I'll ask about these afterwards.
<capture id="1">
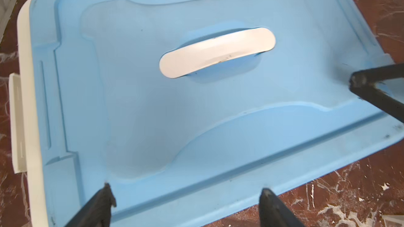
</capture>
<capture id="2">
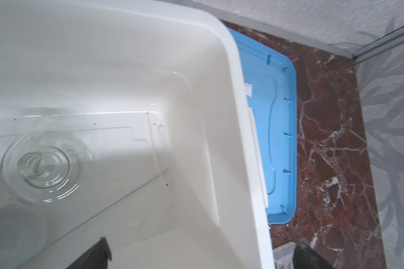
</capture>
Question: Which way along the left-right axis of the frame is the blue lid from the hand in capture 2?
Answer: right

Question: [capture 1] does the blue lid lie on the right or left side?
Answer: right

